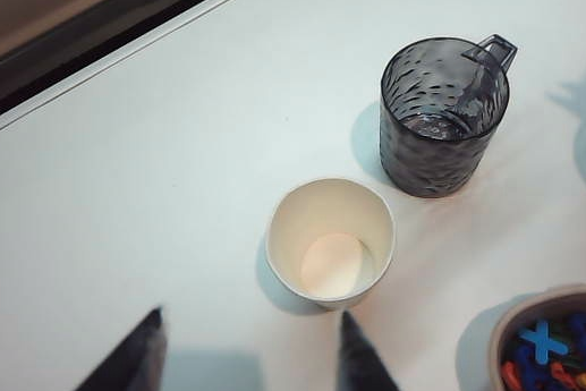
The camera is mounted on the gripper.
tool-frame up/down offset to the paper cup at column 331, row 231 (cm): down by 17
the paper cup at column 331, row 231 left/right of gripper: right
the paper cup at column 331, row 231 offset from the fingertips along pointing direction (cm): 22
